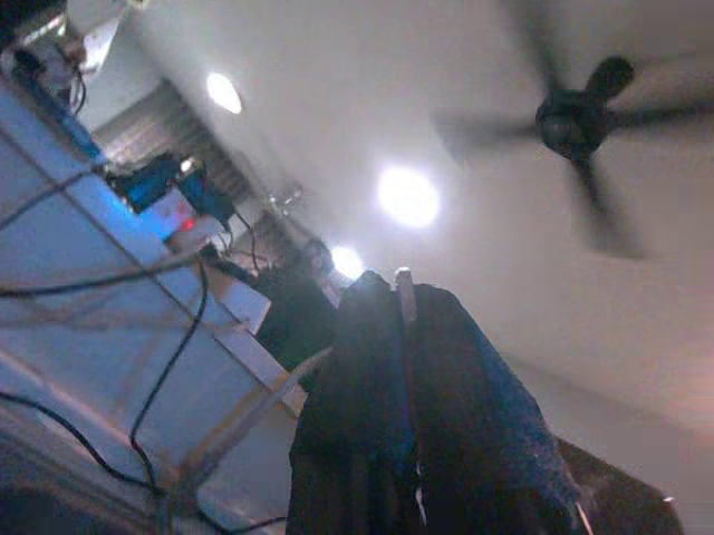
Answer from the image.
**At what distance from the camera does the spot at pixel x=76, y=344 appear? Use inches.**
19.8 inches

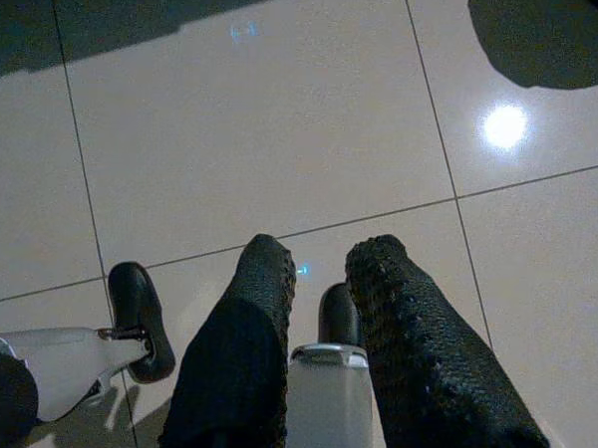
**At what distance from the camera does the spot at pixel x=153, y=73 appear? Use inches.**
25.7 inches

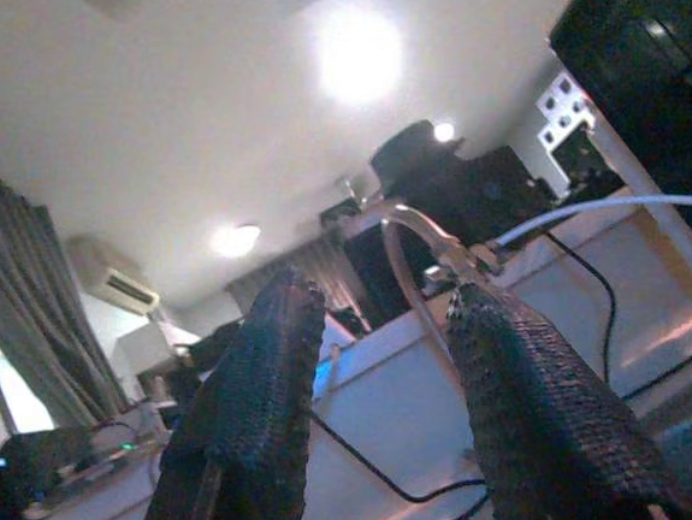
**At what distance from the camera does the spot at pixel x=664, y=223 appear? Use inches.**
21.5 inches

